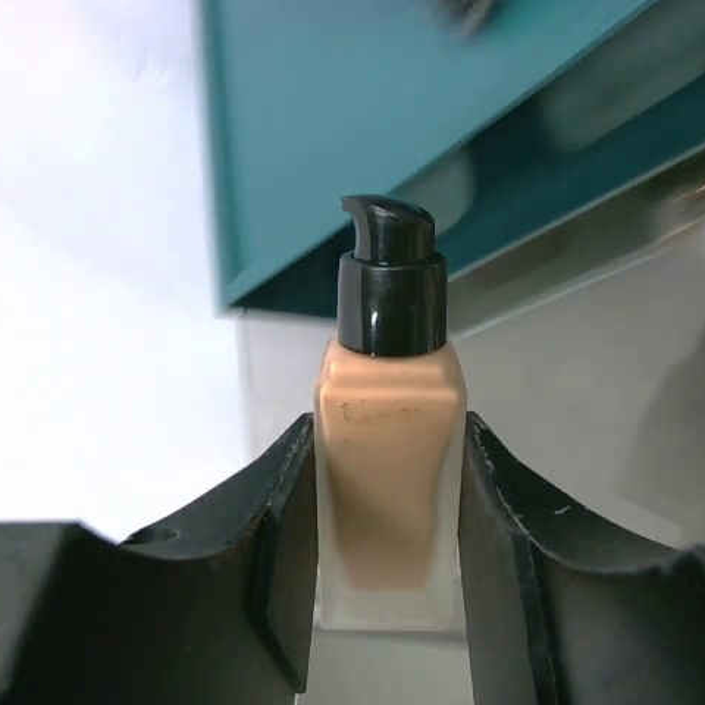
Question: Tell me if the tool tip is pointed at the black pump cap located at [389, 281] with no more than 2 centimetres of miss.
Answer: No.

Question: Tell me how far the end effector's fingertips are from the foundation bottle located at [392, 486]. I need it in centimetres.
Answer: 2.5 centimetres.

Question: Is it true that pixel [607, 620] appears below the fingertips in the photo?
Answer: Yes.

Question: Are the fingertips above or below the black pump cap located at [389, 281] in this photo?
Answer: Below.

